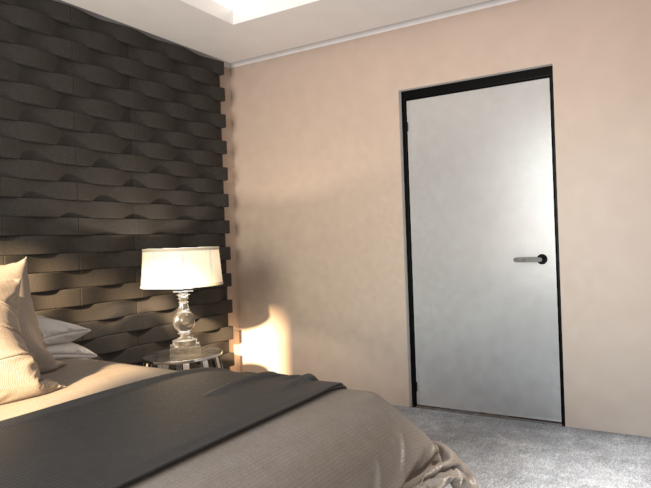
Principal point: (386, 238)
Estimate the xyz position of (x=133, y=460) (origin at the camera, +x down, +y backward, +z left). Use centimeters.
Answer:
(52, -130, 59)

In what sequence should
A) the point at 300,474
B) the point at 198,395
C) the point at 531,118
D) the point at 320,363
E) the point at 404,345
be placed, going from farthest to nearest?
the point at 320,363, the point at 404,345, the point at 531,118, the point at 198,395, the point at 300,474

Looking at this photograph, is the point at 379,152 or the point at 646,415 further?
the point at 379,152

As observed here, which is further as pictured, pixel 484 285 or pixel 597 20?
pixel 484 285

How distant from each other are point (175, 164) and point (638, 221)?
9.61ft

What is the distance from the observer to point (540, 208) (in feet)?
10.9

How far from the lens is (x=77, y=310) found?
3174 millimetres

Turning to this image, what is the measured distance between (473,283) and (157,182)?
2146 millimetres

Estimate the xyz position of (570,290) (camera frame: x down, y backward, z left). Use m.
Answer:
(0.30, -3.19, -1.05)

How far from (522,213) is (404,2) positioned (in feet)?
4.70

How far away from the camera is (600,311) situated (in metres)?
3.12

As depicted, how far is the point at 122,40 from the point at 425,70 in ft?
6.21

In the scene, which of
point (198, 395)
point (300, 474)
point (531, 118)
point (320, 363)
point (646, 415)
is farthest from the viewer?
point (320, 363)

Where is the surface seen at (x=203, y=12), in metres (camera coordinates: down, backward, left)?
(-1.35, -3.33, 1.09)

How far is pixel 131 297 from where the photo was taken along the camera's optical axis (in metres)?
3.45

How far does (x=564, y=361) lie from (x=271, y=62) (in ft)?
9.64

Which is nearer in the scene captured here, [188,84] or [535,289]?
[535,289]

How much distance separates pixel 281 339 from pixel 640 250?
2557 mm

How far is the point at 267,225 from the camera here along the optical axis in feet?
13.9

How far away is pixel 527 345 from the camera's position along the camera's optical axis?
11.1 feet

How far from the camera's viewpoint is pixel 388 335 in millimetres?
3761

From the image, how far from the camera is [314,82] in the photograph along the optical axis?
402cm

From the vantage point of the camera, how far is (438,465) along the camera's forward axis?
6.44 ft
